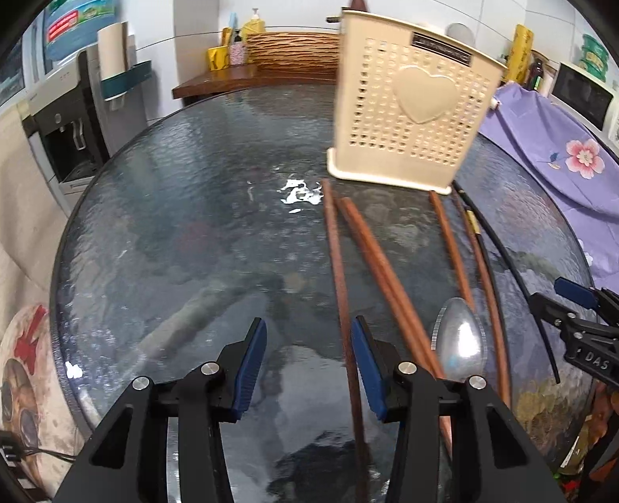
Q1. By how much does the camera's distance to the point at (296, 121) exceed its distance to the point at (505, 278)? [centimeters]
A1. by 15.4 cm

Q2. Check: the point at (371, 268) nearer than 6 cm to camera? Return a boolean.
A2. false

Q3. Which one is closer to the lens, the point at (368, 223) or the point at (188, 148), in this image?
A3. The point at (368, 223) is nearer the lens.

Q4. How much extra distance from the camera does the point at (238, 147) have compared with the point at (128, 276)? [centimeters]
A4. Roughly 11.6 cm farther from the camera.

Q5. How far apart, point to point, are the point at (296, 121) and the point at (238, 147)? [centimeters]
A5. Roughly 10.9 cm in a straight line.

